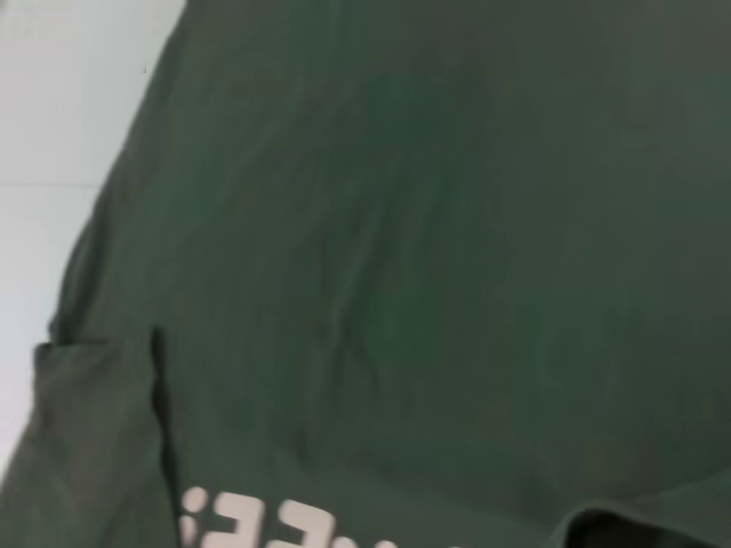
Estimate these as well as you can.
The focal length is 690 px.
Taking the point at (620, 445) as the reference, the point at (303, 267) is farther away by 12 centimetres.
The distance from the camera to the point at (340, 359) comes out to 39 centimetres.
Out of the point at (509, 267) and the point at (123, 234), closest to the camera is the point at (509, 267).
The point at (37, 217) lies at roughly 57 centimetres from the camera.
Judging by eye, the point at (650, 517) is 28 centimetres from the camera.
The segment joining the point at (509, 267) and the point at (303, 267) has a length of 13 centimetres.
